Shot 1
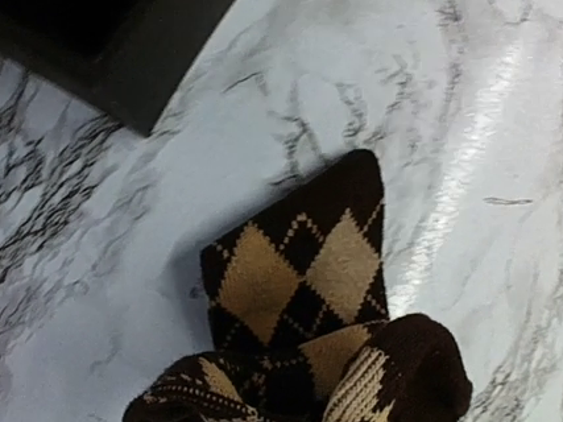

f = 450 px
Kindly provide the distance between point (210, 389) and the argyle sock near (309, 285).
~7.7 centimetres
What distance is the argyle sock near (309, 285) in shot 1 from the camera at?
~17.6 centimetres
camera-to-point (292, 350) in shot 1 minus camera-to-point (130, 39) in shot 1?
~6.4 centimetres
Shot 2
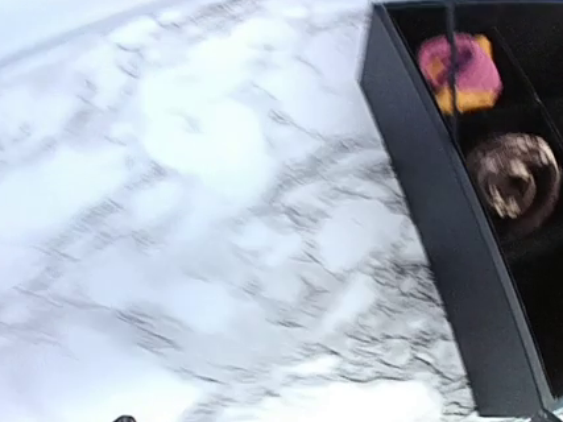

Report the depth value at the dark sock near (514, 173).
~18.5 centimetres
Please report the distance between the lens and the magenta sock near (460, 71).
~21.7 centimetres
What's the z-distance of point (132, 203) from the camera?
~28.0 centimetres
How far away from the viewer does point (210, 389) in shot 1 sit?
~10.7 centimetres
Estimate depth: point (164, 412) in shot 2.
~22.5 centimetres
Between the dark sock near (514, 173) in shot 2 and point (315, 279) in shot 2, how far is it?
~12.5 centimetres
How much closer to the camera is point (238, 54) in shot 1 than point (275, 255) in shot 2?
7.9 centimetres
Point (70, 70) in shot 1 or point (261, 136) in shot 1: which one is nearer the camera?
point (70, 70) in shot 1
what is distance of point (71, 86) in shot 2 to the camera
~32.6 centimetres
